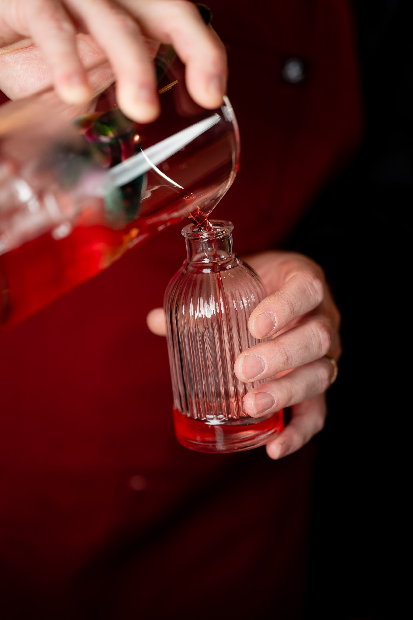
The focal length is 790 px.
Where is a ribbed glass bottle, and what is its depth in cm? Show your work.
Position in the image: (212, 345)
Edge pixels: (212, 220), (220, 450)
Apparent size = sqrt((220 - 212)**2 + (450 - 220)**2) = 230 px
Actual size ~ 11.3 cm
Distance = focal length * actual size / apparent size = 790 * 11.3 / 230 = 38.8 cm
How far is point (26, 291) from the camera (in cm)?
30.6
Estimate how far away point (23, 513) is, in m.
0.523
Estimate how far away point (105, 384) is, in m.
0.528
